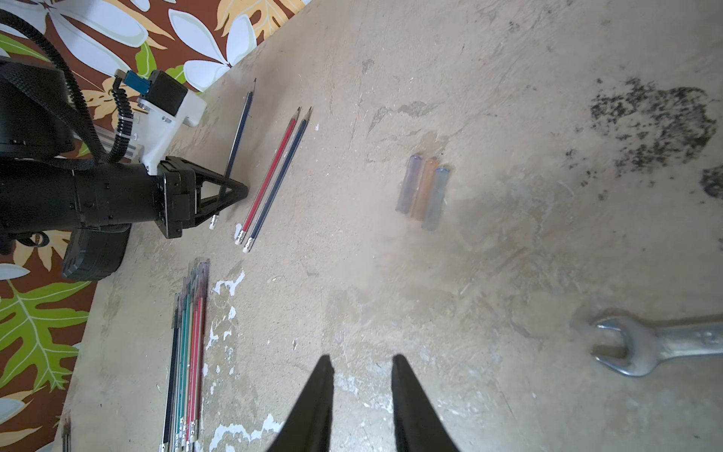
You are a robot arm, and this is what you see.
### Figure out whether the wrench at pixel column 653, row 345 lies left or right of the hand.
right

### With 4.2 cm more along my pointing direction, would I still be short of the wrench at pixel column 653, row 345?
nope

